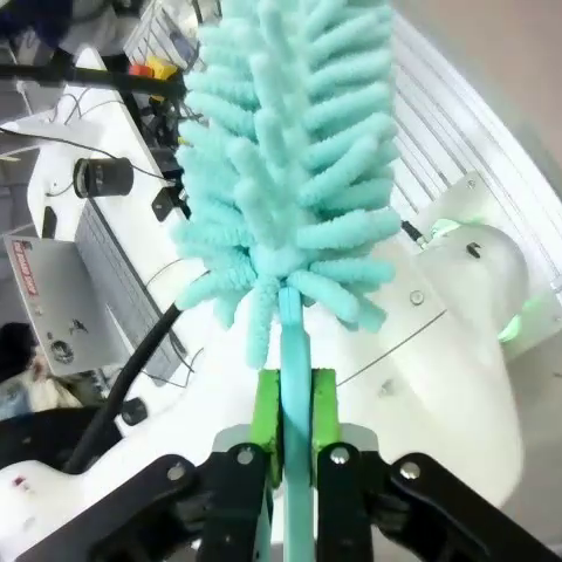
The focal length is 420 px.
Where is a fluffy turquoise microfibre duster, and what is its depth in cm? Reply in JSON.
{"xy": [287, 180], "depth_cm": 11.3}
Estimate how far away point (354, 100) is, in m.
0.11
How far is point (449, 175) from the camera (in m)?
0.53
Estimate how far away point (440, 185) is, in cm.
54.3
